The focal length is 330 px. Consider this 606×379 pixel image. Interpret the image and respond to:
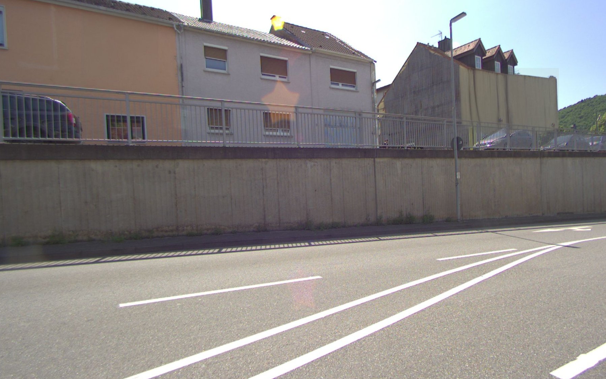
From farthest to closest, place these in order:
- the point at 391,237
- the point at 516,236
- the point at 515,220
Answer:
the point at 515,220, the point at 516,236, the point at 391,237

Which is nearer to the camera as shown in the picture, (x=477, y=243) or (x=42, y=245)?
(x=42, y=245)

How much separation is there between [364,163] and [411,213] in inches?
119

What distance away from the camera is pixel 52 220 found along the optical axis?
7498 mm

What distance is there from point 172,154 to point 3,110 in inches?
136

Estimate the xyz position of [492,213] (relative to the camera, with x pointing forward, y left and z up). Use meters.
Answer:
(16.08, -9.24, -1.13)

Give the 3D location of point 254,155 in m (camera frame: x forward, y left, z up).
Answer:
(9.86, 1.44, 0.97)

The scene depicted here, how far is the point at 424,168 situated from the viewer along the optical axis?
1366cm

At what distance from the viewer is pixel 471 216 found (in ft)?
49.8

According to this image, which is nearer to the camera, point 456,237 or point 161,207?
point 161,207

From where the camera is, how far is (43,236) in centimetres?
742

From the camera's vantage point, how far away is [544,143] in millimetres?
18745

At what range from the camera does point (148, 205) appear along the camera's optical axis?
8.51m

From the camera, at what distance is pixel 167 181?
870cm

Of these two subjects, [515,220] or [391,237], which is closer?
[391,237]

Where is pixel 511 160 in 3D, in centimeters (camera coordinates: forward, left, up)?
(1688, -1064, 143)

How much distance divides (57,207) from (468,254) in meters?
9.24

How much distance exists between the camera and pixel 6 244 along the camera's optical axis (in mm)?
6981

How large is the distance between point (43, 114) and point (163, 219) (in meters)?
3.48

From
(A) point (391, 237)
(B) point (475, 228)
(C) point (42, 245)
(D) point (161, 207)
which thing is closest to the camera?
(C) point (42, 245)

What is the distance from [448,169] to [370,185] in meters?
4.52

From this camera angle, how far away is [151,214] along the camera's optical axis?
8533mm

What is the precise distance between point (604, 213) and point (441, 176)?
13754mm
